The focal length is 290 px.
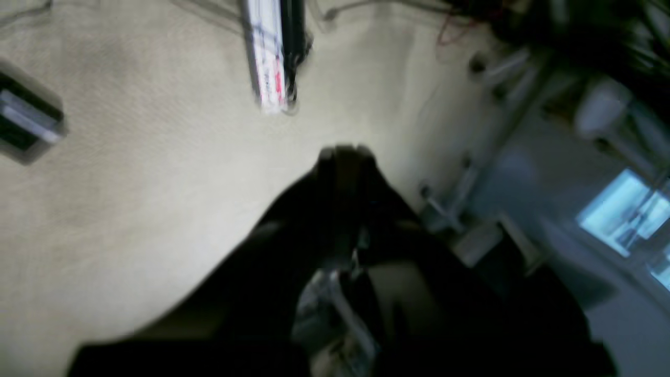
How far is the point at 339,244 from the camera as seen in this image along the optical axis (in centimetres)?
10.0
